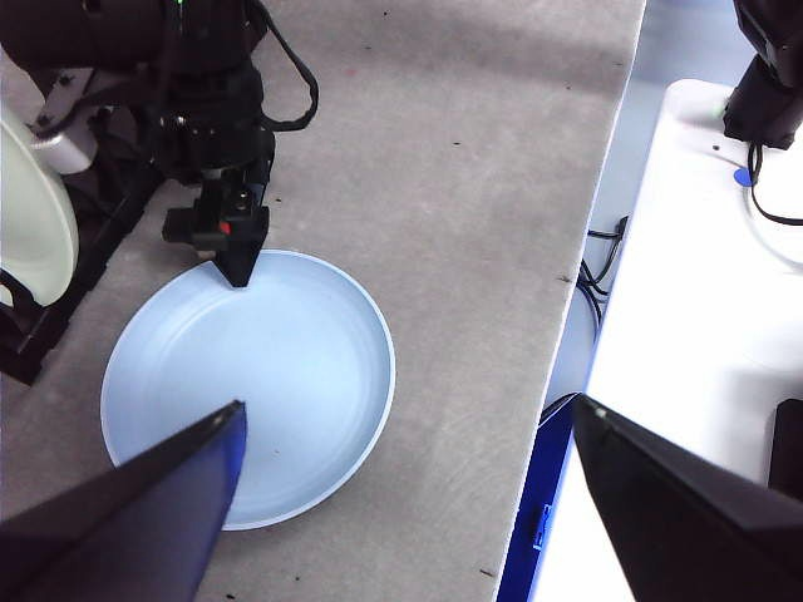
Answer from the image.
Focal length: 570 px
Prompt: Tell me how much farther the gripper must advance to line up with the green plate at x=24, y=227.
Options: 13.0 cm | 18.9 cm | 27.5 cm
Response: 27.5 cm

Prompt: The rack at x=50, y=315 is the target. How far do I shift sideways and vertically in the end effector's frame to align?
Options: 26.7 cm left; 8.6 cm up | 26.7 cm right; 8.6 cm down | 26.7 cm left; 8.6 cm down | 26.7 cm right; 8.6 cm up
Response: 26.7 cm left; 8.6 cm down

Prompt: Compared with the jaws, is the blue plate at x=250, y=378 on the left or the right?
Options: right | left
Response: left

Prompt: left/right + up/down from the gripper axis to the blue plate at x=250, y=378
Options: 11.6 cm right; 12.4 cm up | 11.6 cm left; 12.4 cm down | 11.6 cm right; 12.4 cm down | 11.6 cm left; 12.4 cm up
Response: 11.6 cm left; 12.4 cm down

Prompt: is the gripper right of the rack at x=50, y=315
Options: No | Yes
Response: Yes

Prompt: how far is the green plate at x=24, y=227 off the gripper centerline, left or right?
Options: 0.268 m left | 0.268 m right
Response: 0.268 m left

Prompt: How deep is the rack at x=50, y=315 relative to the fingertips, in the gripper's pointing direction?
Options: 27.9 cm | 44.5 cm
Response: 27.9 cm

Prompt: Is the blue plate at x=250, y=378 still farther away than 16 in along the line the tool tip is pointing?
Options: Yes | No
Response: No

